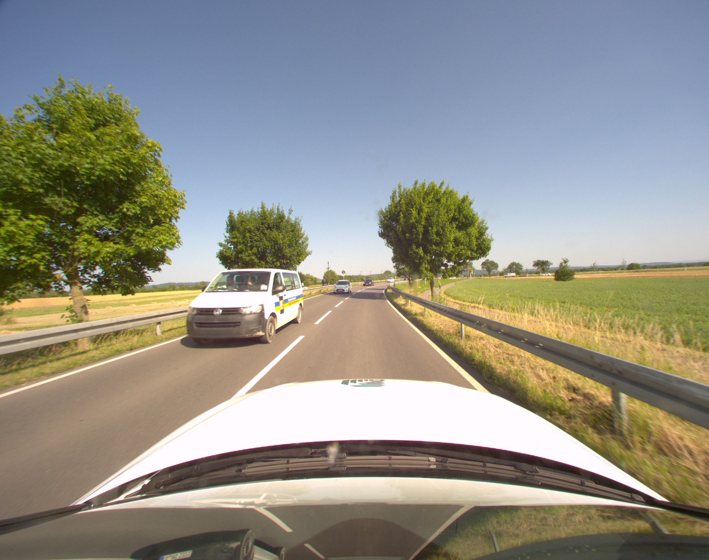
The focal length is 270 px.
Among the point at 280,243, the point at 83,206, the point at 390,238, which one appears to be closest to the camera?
the point at 83,206

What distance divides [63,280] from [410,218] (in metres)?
16.6

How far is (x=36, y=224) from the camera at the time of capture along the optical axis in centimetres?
613

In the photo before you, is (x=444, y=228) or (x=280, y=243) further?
(x=280, y=243)

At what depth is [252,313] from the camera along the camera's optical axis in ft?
22.3

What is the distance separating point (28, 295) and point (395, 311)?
1170 cm

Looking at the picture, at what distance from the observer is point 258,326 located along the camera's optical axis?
6865 mm

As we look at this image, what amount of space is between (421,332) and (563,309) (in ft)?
49.1

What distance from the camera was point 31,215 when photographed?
255 inches

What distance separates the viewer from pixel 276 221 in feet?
71.4

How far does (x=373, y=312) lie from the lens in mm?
12603

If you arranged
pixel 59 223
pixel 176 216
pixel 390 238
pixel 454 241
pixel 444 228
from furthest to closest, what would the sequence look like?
pixel 390 238, pixel 454 241, pixel 444 228, pixel 176 216, pixel 59 223

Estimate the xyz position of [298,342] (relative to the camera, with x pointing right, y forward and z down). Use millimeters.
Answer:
(-1507, 6546, 1550)

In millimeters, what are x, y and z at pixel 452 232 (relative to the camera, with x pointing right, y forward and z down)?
(6251, 17908, -3080)

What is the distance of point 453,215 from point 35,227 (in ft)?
63.1

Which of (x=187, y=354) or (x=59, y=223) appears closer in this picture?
(x=187, y=354)

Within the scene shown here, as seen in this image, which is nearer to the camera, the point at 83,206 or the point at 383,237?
the point at 83,206

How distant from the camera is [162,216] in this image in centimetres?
975

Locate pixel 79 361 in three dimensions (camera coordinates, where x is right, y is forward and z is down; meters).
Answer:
(-5.29, 5.02, 1.55)

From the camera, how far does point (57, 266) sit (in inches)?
321

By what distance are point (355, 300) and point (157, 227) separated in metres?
13.2

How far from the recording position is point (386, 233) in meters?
22.0

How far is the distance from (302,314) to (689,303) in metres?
24.4
